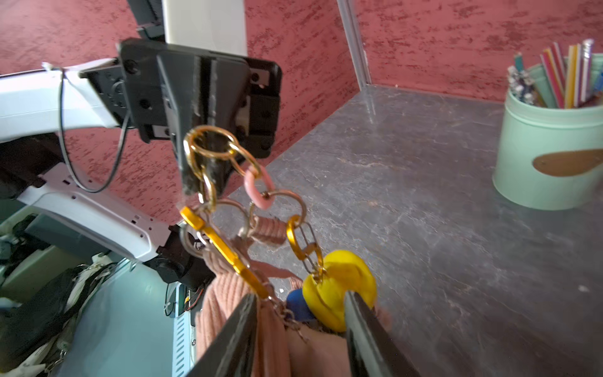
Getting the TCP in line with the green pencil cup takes 28.2 cm to the right and 3.0 cm up.
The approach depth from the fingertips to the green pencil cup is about 18.5 cm.
